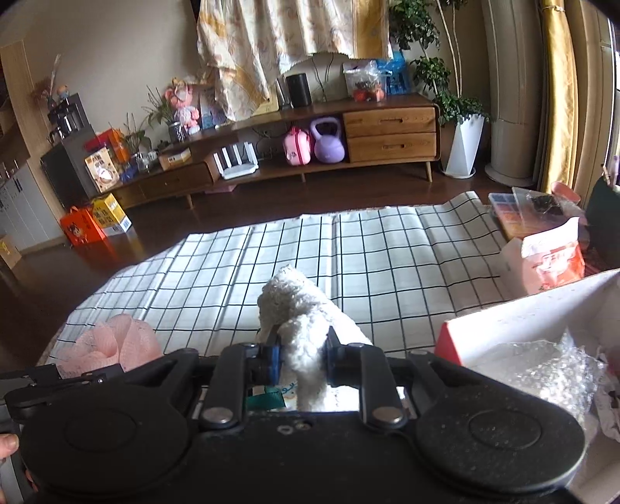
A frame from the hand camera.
Q1. Please tell me the depth of the surface at x=212, y=45 as seen from the camera.
A1. About 1190 mm from the camera.

Q2. In this picture, how far from the camera is the surface at x=425, y=92?
A2. The depth is 1332 mm.

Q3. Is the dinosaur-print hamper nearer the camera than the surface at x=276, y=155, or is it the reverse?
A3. I can't answer that: there isn't a dinosaur-print hamper in the photo.

